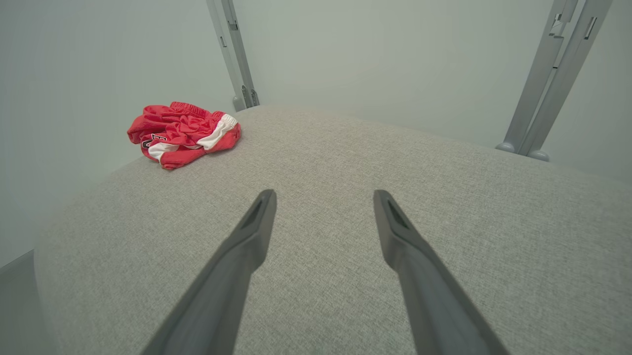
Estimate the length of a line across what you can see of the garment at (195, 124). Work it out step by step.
Actual size ≈ 15.1 cm
Opposite edges: (140, 145), (226, 113)
Size in the image = √((226 - 140)² + (145 - 113)²) = 92 px
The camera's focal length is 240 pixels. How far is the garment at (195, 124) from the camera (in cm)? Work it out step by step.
Distance = focal length × actual size / size in the image = 240 × 15.1 / 92 = 39.4 cm
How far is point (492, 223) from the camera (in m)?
0.22
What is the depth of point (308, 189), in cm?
28.9
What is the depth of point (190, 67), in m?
0.85
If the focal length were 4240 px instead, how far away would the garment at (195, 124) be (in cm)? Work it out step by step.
Distance = focal length × actual size / size in the image = 4240 × 15.1 / 92 = 695.9 cm
